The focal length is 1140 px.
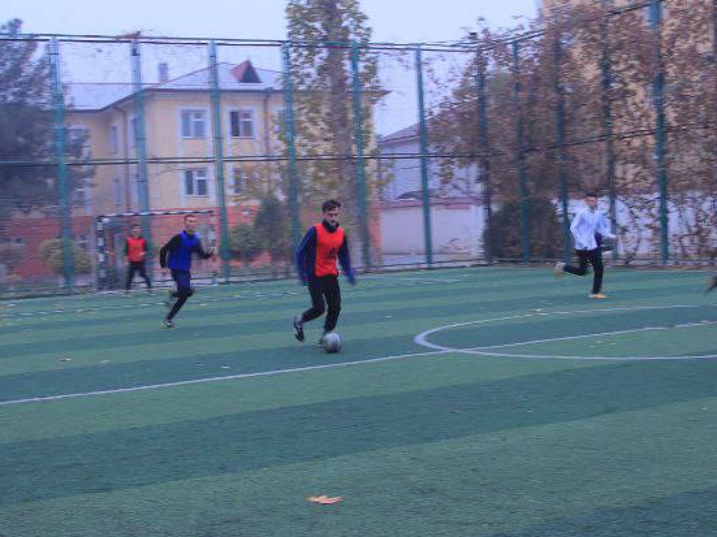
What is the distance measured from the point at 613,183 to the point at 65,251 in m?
14.3

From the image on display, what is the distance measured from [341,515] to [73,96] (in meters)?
24.9

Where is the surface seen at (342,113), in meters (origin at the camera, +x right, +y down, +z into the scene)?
(-0.44, -4.37, 32.15)

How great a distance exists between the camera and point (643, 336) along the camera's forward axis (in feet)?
45.3

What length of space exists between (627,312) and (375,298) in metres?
7.16

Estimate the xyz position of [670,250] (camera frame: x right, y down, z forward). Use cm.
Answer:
(778, -45, 2832)

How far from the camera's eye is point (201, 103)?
3066cm

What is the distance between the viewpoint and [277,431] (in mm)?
8842

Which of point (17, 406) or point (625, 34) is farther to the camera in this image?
point (625, 34)

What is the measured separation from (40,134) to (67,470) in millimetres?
22714

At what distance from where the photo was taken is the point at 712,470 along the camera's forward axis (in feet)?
22.5

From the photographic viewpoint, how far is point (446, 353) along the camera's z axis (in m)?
13.2

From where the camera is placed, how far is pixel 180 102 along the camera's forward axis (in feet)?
98.4

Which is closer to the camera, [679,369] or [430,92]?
[679,369]

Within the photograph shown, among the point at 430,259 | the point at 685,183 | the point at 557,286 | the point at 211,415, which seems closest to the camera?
the point at 211,415

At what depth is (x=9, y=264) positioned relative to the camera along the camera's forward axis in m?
28.5

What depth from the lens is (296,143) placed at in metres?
31.5

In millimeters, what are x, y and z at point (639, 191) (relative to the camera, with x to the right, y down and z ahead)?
(7171, -1958, 29011)

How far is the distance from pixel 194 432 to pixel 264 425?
559mm

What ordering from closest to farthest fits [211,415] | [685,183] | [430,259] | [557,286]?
[211,415] → [557,286] → [685,183] → [430,259]

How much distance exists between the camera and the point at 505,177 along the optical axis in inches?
1302

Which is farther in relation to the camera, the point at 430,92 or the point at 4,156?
the point at 430,92

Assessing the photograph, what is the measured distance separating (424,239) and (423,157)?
241 centimetres
